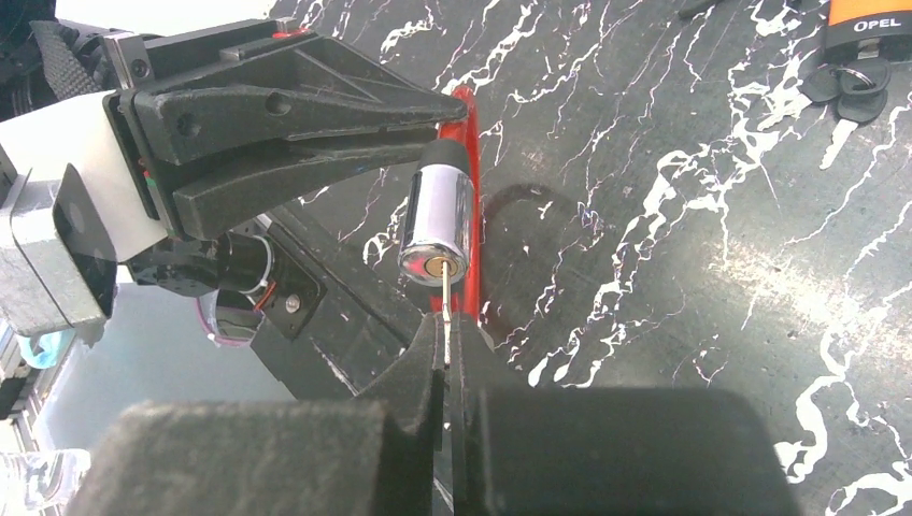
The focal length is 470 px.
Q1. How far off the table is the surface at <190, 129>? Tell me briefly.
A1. Measured up from the table, the surface at <190, 129> is at 0.262 m.

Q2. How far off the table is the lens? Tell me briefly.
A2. The camera is 0.346 m above the table.

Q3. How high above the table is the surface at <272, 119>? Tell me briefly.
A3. The surface at <272, 119> is 0.239 m above the table.

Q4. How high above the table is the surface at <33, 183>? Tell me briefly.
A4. Measured up from the table, the surface at <33, 183> is at 0.294 m.

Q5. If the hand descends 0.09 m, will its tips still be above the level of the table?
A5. Yes

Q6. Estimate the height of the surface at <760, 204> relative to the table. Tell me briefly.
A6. Measured up from the table, the surface at <760, 204> is at 0.000 m.

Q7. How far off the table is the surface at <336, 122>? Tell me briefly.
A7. The surface at <336, 122> is 0.219 m above the table.

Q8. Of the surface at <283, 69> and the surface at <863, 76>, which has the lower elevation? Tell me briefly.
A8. The one that's lower is the surface at <863, 76>.

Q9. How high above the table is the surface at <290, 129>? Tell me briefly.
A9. Measured up from the table, the surface at <290, 129> is at 0.231 m.

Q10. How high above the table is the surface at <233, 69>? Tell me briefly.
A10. Relative to the table, the height of the surface at <233, 69> is 0.249 m.

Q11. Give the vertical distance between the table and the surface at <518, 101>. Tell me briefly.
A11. The surface at <518, 101> is 0.000 m above the table.

